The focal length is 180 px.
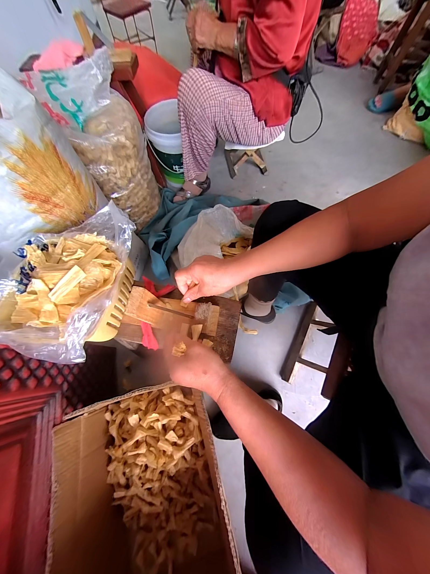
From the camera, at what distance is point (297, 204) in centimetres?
37.4

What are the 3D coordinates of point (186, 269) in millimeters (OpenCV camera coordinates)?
(-49, -30, 319)

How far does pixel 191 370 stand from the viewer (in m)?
0.262

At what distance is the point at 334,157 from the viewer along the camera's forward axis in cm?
102.2

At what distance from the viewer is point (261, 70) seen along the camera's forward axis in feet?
1.890

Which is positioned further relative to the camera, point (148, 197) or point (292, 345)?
point (148, 197)

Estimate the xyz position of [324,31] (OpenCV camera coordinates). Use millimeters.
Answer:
(789, -1841, 1335)

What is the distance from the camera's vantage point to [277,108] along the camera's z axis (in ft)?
2.227

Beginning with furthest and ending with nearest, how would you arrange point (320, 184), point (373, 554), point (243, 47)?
point (320, 184) > point (243, 47) > point (373, 554)

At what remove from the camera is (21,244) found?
38.3cm

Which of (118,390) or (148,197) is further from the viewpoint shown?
(148,197)

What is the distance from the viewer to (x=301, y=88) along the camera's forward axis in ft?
2.214

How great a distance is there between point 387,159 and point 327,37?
1248mm

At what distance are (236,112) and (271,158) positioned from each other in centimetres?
55.0

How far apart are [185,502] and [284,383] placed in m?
0.427

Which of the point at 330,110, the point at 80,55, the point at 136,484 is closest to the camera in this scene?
the point at 136,484

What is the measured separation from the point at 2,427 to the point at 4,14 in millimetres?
1710

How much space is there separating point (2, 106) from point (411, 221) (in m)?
0.660

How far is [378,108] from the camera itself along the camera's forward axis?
1.172 metres

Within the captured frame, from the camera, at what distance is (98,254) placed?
317 mm

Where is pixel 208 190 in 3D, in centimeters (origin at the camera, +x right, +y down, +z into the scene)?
(-3.2, -50.6, 97.3)

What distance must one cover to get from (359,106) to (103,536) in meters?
2.352

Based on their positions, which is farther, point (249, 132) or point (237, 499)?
point (249, 132)
